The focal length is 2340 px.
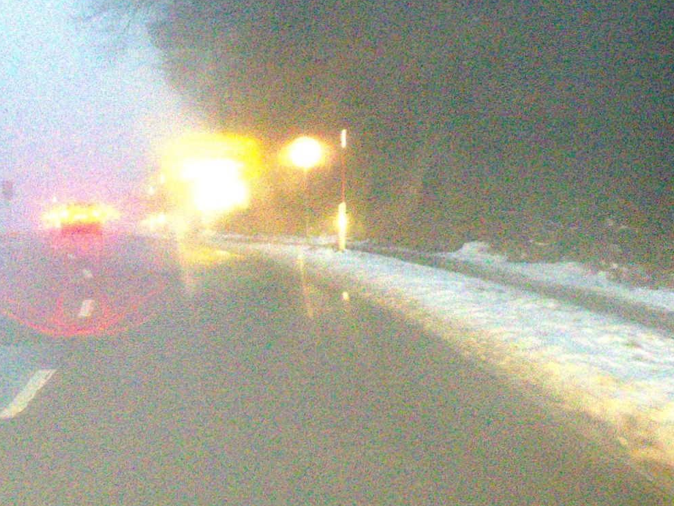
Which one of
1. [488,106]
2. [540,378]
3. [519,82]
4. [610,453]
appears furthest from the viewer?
[488,106]

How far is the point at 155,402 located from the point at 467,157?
3535 cm

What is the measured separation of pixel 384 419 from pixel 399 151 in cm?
3299

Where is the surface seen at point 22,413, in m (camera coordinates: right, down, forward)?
(-2.15, 1.09, 15.91)

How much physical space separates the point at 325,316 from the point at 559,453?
35.0 m

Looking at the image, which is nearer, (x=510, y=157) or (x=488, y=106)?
(x=510, y=157)

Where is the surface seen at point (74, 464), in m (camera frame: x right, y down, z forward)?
(-1.46, 1.17, 12.97)

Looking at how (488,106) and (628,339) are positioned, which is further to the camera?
(488,106)

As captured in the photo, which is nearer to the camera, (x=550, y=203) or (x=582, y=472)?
(x=582, y=472)

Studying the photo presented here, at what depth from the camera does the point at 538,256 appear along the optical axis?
4176cm

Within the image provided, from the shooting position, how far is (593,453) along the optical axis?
1313 cm

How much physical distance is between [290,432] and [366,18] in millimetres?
44647

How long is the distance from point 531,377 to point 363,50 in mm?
30477

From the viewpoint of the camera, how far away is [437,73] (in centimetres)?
4788

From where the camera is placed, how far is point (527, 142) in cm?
4667

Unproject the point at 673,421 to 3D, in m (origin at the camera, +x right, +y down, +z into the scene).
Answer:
(1.97, 0.98, 13.73)

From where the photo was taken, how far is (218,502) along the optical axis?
11397mm

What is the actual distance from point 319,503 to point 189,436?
3383 millimetres

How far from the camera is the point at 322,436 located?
47.0 ft

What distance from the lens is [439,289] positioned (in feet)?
93.1

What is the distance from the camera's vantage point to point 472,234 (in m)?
52.2

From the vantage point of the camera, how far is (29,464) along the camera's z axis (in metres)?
13.0

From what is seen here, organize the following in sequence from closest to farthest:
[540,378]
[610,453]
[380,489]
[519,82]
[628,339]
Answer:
1. [380,489]
2. [610,453]
3. [540,378]
4. [628,339]
5. [519,82]
